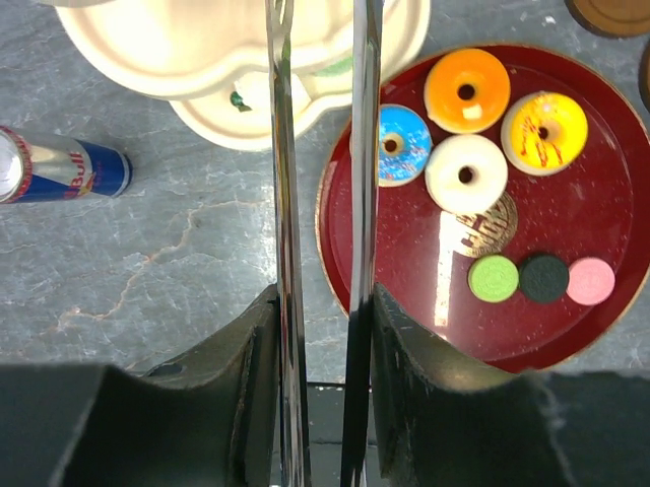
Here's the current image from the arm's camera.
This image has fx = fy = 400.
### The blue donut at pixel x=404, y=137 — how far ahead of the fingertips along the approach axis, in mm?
About 204 mm.

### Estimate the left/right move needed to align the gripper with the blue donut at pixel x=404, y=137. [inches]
2.6 in to the right.

